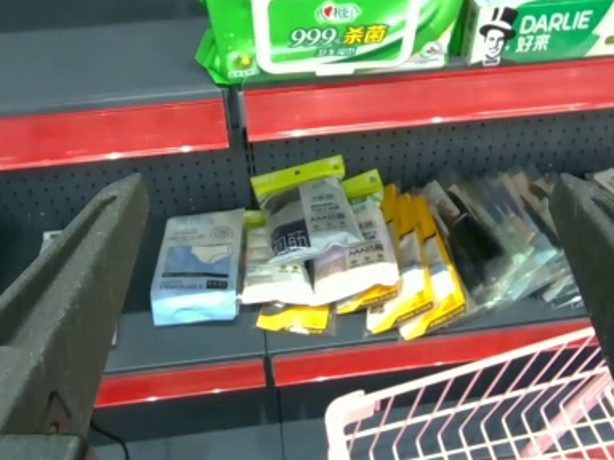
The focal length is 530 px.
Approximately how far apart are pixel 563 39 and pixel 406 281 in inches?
16.23

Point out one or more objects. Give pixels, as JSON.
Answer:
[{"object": "pink wire cart", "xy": [484, 420]}]

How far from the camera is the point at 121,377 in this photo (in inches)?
28.05

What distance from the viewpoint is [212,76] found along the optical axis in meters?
0.407

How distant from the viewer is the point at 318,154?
858 millimetres

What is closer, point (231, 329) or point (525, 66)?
point (525, 66)

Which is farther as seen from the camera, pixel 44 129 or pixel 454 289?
pixel 454 289

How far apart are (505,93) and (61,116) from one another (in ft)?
1.156

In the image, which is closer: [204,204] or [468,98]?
[468,98]

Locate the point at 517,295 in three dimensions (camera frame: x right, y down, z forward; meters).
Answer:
(0.318, 0.099, 0.792)

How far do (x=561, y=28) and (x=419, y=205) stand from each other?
1.595 feet

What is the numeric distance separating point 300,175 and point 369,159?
124mm

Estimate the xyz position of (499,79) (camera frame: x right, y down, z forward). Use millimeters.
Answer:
(159, -124, 425)

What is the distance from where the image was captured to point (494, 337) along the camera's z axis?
0.783m

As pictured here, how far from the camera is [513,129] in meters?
0.876

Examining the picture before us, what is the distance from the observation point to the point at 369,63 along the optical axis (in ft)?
1.271

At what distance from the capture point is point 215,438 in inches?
42.35

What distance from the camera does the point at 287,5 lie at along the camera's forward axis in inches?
13.43
